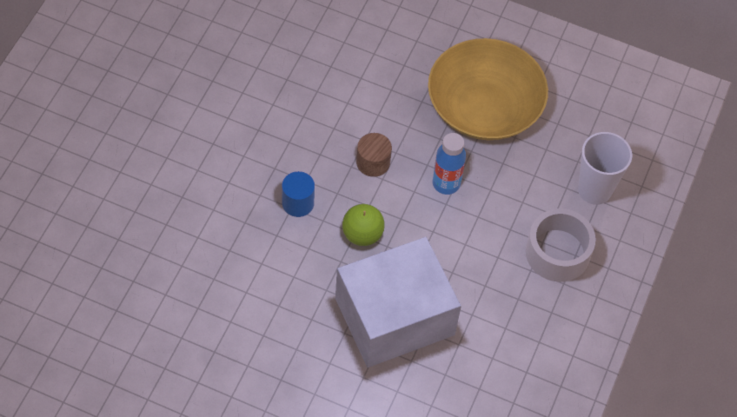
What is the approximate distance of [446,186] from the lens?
2.317m

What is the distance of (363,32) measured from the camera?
2.478 metres

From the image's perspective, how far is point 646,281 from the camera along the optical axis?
7.484ft

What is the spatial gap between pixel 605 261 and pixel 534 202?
0.136 meters

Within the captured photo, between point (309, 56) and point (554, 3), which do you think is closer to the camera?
point (309, 56)

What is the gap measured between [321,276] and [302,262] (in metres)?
0.034

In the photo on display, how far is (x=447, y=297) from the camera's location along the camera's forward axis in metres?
2.149

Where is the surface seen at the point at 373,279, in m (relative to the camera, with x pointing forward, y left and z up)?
(2.158, -0.006, -0.096)

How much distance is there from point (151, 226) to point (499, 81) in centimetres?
57.6

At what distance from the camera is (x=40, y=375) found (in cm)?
216.5

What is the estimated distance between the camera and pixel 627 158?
89.68 inches

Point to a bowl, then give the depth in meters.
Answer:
[488, 89], 2.430 meters

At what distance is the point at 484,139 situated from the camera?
7.674 ft

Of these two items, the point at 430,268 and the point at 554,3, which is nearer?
the point at 430,268

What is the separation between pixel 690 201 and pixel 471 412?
4.619ft

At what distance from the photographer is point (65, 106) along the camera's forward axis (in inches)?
93.85

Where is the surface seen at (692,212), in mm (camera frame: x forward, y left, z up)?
(3416, -695, -8)

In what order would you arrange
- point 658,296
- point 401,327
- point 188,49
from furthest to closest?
point 658,296 → point 188,49 → point 401,327
